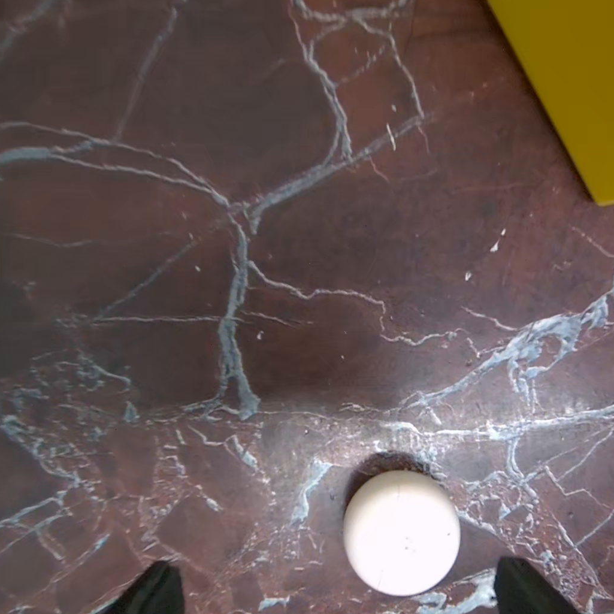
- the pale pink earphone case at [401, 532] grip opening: 4.8 centimeters
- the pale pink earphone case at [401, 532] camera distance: 16.3 centimeters
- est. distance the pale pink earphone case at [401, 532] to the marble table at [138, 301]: 14.1 centimeters
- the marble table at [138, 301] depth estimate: 16.8 centimeters
